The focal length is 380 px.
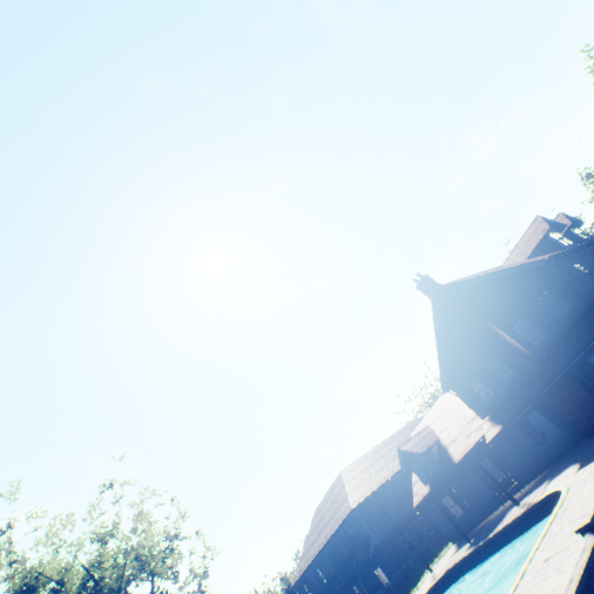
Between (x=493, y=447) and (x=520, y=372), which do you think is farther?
(x=493, y=447)

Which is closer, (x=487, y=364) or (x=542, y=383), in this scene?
(x=542, y=383)

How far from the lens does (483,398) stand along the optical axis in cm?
2289

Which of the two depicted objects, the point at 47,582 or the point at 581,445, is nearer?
the point at 581,445

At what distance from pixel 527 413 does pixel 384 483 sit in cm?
2079

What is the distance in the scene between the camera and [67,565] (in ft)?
100

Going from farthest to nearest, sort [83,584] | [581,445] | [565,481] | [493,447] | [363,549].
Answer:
[363,549] > [83,584] > [493,447] > [581,445] > [565,481]

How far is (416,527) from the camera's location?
3503cm

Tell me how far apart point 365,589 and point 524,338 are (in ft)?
100

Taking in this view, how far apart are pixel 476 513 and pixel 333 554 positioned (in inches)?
878

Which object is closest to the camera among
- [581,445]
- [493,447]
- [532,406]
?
[581,445]

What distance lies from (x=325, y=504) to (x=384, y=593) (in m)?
17.7

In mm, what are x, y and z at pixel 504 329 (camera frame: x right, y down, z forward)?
(12142, 1843, 21043)

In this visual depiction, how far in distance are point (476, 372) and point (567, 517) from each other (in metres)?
11.8

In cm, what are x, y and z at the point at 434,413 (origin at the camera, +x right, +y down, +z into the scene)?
(1173, 974, 3081)

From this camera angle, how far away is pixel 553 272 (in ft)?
60.9

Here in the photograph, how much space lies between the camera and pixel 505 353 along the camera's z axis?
67.8 ft

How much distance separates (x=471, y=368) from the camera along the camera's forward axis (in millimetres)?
23074

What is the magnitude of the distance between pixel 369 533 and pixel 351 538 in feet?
10.3

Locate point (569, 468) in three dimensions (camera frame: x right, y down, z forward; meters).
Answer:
(12.44, 7.77, 16.26)

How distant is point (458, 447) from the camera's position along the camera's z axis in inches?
997

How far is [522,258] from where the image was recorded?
25.2m

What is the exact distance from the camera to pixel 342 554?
37.6m
